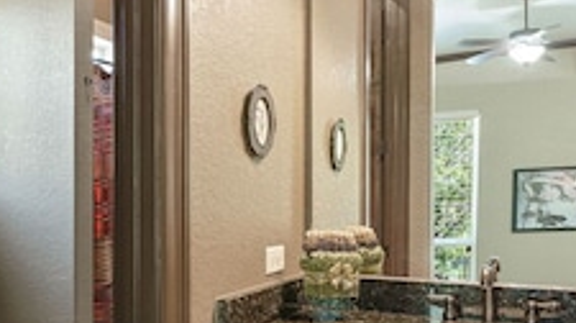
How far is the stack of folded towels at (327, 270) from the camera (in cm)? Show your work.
Opposite edges: (331, 229), (329, 321)
True size ≈ 26.0 cm
Size in pixels = √((331 − 329)² + (321 − 229)²) = 92 px
Focal length ≈ 610 px
Distance from the camera = focal length × true size / size in pixels = 610 × 26.0 / 92 = 172.4 cm
